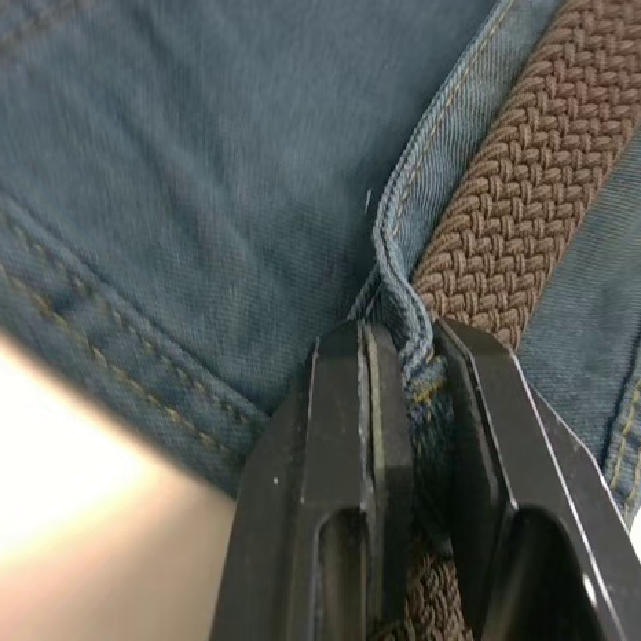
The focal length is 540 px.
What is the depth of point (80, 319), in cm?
8.6
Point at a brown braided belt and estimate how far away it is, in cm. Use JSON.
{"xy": [581, 96], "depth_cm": 11.6}
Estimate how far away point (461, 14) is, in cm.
12.5
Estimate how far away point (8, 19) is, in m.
0.093
